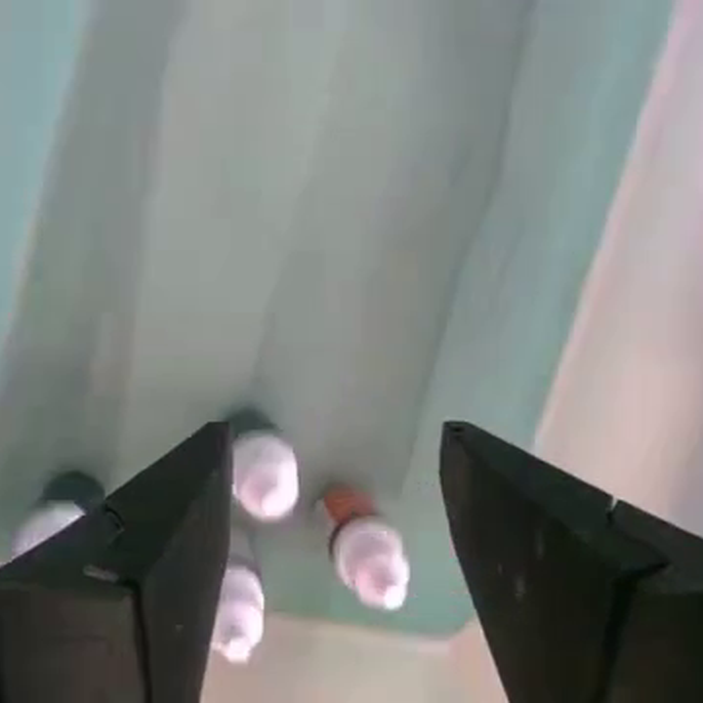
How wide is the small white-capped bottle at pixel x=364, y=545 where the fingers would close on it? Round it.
approx. 2cm
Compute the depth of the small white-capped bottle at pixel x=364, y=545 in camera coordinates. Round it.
approx. 17cm
